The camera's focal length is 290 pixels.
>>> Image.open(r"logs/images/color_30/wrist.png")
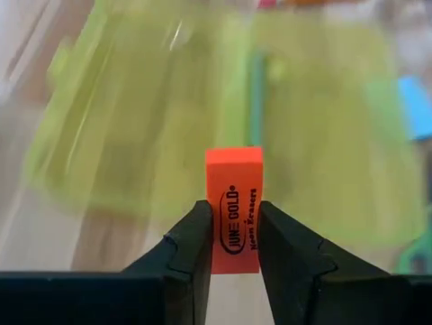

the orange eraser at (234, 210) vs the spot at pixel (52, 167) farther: the spot at pixel (52, 167)
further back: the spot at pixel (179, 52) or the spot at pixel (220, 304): the spot at pixel (179, 52)
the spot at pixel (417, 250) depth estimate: 24.6 centimetres
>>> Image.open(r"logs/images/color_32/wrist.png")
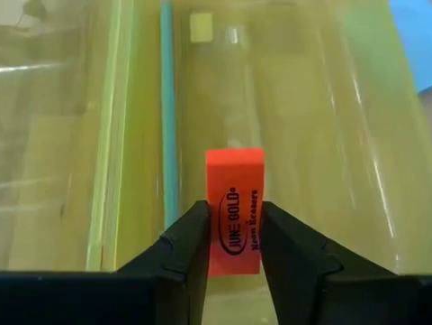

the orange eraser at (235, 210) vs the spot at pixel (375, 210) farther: the spot at pixel (375, 210)
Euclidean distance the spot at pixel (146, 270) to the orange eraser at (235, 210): 4.4 centimetres
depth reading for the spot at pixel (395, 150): 17.8 centimetres
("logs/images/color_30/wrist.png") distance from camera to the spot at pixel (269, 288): 9.1 centimetres
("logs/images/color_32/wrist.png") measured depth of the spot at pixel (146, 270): 5.9 centimetres
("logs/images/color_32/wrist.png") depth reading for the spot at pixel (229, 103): 17.9 centimetres
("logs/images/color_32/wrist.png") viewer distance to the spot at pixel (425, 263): 15.5 centimetres
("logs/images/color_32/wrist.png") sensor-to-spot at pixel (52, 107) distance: 16.9 centimetres
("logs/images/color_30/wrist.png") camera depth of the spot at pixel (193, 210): 9.6 centimetres
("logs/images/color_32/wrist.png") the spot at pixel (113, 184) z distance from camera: 15.6 centimetres
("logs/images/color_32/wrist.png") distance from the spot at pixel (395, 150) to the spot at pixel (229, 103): 10.5 centimetres
